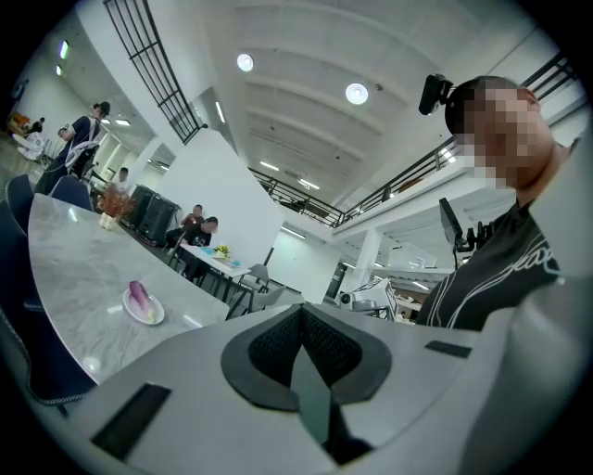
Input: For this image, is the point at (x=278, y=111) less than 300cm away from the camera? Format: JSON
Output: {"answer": false}
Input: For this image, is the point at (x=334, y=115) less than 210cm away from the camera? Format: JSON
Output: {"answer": false}
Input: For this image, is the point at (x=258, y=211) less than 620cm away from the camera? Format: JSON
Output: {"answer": true}
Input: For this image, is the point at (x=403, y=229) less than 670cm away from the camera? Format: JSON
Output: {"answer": true}
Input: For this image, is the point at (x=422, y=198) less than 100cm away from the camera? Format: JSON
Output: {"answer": false}
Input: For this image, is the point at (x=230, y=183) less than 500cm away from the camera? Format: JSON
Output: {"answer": true}
